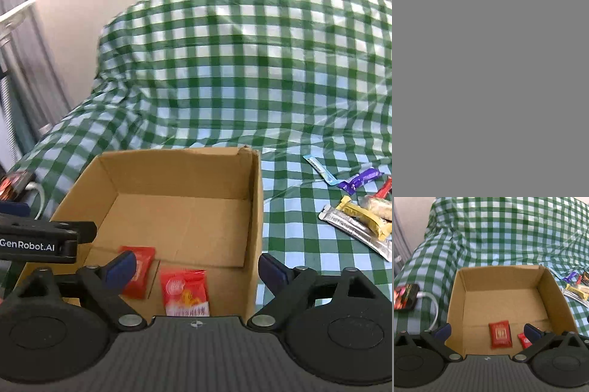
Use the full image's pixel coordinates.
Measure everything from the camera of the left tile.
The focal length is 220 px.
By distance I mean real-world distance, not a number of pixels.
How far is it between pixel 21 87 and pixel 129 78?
41.5cm

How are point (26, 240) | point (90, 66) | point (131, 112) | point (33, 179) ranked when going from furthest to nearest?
point (90, 66) > point (131, 112) > point (33, 179) > point (26, 240)

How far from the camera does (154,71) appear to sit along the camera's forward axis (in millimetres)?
532

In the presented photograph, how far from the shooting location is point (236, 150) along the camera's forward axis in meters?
0.314

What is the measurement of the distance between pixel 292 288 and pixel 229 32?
0.570m

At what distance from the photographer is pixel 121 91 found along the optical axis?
21.67 inches

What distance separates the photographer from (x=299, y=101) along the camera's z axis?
476 mm

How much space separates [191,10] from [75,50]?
56.2 centimetres

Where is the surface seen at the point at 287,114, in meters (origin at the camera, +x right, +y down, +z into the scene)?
(0.223, -0.202, 0.498)

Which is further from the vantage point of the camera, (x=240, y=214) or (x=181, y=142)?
(x=181, y=142)

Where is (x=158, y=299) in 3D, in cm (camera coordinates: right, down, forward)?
(-5.1, 13.6, 27.5)

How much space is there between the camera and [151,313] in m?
0.261

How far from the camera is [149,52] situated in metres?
0.509

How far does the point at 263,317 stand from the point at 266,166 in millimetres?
432

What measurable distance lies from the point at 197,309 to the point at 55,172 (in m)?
0.336

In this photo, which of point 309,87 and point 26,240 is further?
point 309,87

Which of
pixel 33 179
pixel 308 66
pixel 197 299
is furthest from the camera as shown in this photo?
pixel 308 66

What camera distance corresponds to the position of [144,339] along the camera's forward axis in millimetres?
48

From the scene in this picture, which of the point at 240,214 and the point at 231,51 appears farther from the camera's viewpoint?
the point at 231,51

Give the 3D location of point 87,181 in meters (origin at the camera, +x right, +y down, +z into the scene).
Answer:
(-0.181, -0.025, 0.347)

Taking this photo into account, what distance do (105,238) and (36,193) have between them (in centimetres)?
14.7

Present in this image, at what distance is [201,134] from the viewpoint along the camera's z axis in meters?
0.575

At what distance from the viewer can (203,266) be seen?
0.300 metres
